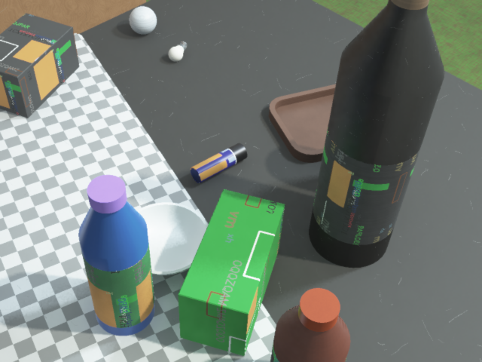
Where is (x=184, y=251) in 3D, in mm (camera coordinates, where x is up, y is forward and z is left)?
(-75, 694, 59)

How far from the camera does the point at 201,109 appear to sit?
862mm

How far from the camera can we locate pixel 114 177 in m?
0.53

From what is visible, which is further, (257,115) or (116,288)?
(257,115)

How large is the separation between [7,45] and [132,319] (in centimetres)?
41.6

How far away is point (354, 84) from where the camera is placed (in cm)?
54.0

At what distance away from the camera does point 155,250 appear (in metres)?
0.69

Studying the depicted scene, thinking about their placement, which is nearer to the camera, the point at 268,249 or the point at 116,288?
the point at 116,288

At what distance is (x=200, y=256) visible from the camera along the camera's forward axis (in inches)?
23.71

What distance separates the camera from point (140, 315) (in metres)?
0.61

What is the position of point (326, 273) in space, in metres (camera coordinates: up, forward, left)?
(-0.097, 0.691, -0.090)

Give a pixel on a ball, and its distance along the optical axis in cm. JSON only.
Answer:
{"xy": [142, 20], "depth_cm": 94.3}

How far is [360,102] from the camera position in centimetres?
54.5

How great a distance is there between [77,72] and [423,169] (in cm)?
47.8

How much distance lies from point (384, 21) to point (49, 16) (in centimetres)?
90.1

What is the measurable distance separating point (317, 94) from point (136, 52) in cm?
26.9

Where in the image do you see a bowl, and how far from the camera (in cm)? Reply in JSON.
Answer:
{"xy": [172, 236], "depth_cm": 70.7}

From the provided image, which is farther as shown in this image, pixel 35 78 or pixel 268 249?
pixel 35 78

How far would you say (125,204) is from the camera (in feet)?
1.75
